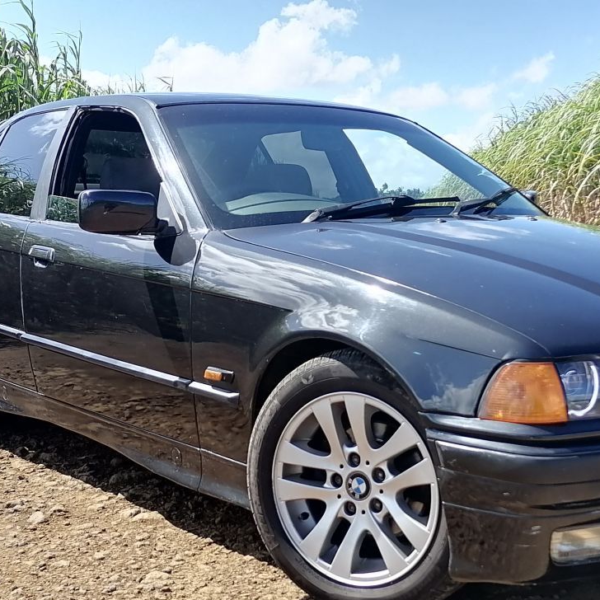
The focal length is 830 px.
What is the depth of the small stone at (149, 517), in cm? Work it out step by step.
Opposite edges: (130, 518), (164, 520)
True size ≈ 12.5 cm
Size in pixels = sqrt((164 - 130)^2 + (520 - 518)^2) = 34 px
Distance = focal length * true size / size in pixels = 830 * 12.5 / 34 = 305.1 cm
